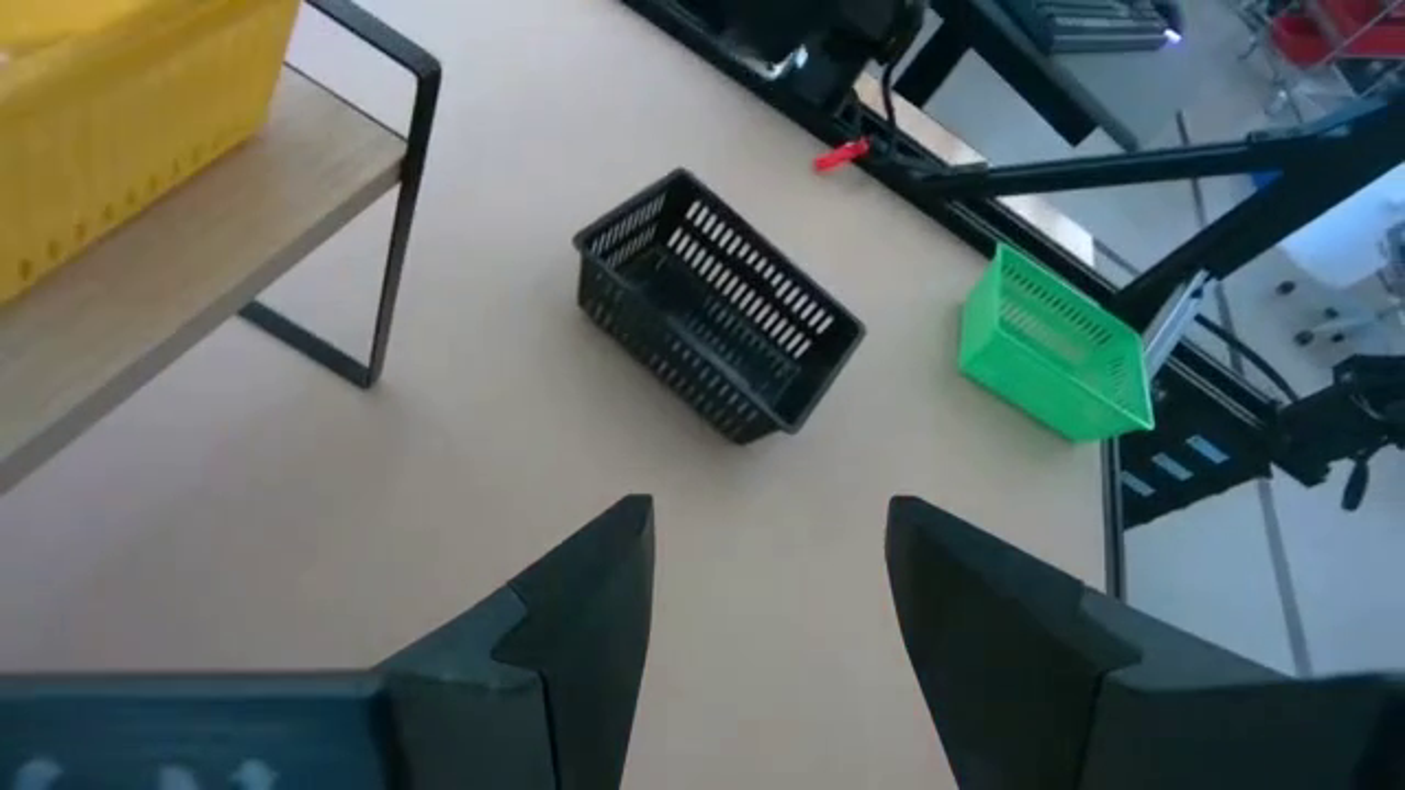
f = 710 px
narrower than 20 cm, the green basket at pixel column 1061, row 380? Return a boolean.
true
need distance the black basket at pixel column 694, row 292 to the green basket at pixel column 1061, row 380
28.8 cm
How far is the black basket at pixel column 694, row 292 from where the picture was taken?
47.3 cm
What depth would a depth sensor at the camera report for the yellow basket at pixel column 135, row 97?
15.7 cm
